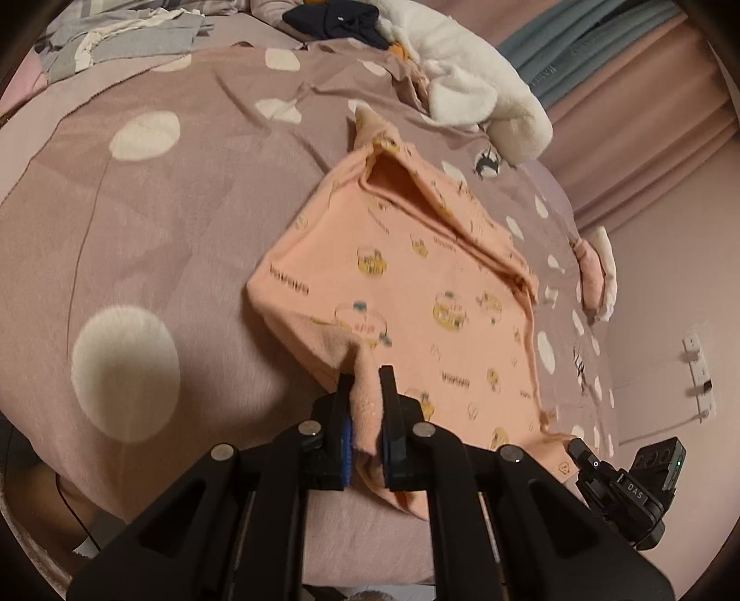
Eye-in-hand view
1. Let me know the depth of the spot at pixel (441, 403). Reply in plain English.
The range from the camera to the spot at pixel (441, 403) is 19.1 centimeters.
2. In this picture, how far from the camera is the spot at pixel (450, 189)? Reply in plain English.
The spot at pixel (450, 189) has a depth from the camera of 39.3 centimeters.
3. Depth estimate for the spot at pixel (304, 293), please. Reply in plain English.
The image puts the spot at pixel (304, 293) at a depth of 17.2 centimeters.
4. Depth of the spot at pixel (567, 249) from the viewer? Reply in plain English.
The estimated depth of the spot at pixel (567, 249) from the camera is 66.1 centimeters.
5. Depth comparison between the spot at pixel (516, 307) and the spot at pixel (518, 236): which is farther? Reply in plain English.
Checking the spot at pixel (516, 307) against the spot at pixel (518, 236), the farther from the camera turns out to be the spot at pixel (518, 236).
